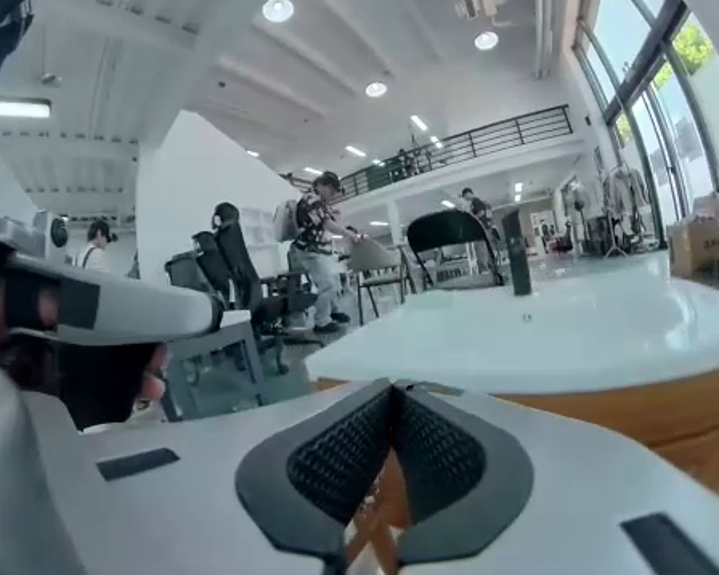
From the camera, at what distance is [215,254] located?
1810mm

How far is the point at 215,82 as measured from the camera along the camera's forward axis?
13.718 feet

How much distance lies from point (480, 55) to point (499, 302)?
7015mm

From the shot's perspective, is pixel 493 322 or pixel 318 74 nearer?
pixel 493 322

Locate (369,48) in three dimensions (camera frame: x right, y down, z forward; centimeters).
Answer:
(6.0, -548.8, 409.9)

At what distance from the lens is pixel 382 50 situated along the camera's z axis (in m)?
4.11

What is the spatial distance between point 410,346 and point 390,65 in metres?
7.04

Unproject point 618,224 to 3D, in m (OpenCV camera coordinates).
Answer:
(4.157, -0.916, 2.535)

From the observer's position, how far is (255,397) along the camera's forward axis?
106.2 cm

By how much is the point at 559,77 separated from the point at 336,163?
6.68 meters

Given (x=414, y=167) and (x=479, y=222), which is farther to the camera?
(x=414, y=167)

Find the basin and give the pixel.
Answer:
(584, 320)

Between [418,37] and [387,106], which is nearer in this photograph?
[418,37]

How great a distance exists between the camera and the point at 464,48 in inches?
148.24

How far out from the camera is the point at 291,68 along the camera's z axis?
4.45 meters

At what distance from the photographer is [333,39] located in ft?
12.37

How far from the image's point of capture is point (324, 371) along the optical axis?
34.7 cm

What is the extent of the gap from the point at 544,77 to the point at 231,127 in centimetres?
864.6
